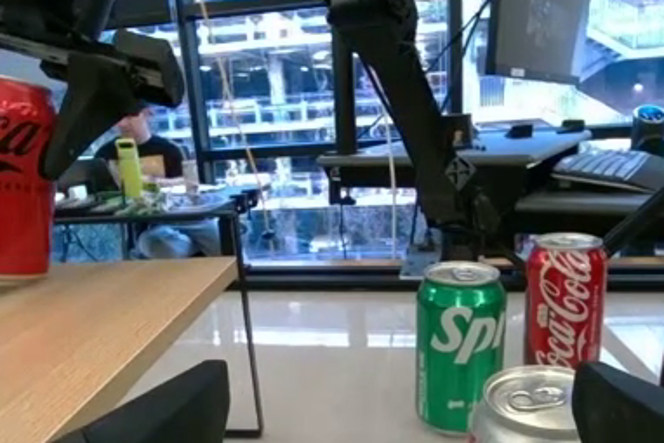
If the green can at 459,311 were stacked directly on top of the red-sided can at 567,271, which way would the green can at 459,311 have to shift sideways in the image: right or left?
right
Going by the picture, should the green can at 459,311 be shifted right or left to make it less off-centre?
left
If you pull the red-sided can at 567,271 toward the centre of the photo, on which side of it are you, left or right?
left
